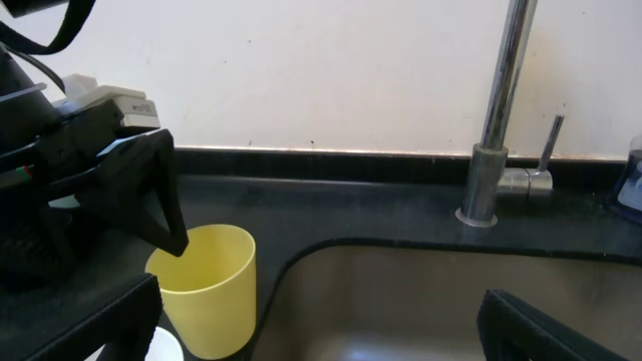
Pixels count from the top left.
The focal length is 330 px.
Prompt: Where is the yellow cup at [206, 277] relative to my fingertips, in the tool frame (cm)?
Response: Move the gripper 10.0 centimetres left, 13.1 centimetres down and 13.5 centimetres forward.

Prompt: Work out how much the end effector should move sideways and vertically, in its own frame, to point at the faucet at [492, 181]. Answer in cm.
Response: The alignment correction needed for the faucet at [492, 181] in the tool frame is 19.6 centimetres right and 10.5 centimetres down.

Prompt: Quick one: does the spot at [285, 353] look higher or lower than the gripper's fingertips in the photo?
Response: In the photo, the spot at [285, 353] appears lower than the gripper's fingertips.

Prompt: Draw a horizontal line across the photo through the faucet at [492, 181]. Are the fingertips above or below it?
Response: In the photo, the fingertips are below the faucet at [492, 181].

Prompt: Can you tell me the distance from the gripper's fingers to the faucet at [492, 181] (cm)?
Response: I estimate 34.9 centimetres.

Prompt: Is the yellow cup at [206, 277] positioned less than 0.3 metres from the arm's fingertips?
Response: Yes

